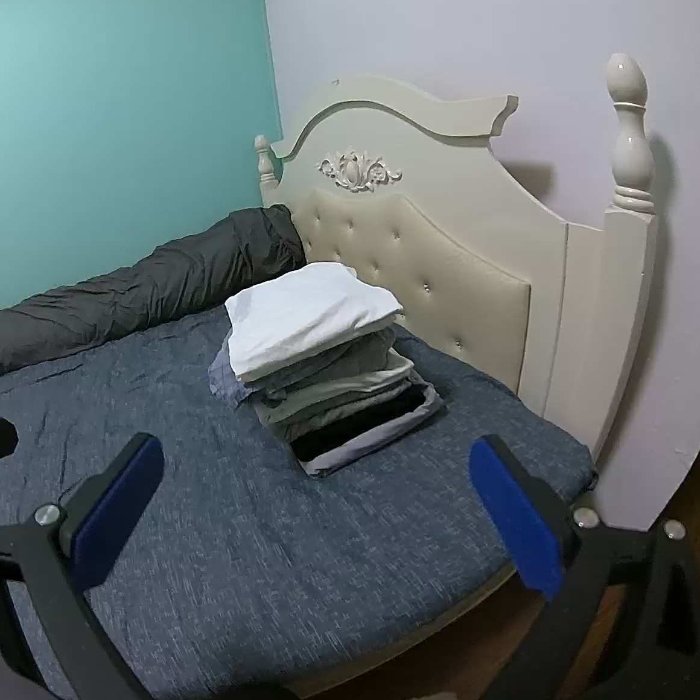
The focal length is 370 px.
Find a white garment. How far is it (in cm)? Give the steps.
Location: (286, 318)
Opposite edges: (229, 343), (369, 285)
Apparent span = sqrt((369 - 229)**2 + (343 - 285)**2) = 152 px
Actual span ~ 24.1 cm
Distance = focal length * actual span / apparent span = 370 * 24.1 / 152 = 58.7 cm
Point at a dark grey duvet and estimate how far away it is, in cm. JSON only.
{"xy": [252, 569], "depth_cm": 44.8}
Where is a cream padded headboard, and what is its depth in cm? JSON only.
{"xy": [463, 305], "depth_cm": 72.8}
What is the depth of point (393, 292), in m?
0.944
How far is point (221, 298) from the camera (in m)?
1.350
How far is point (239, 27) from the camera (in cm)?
121.8
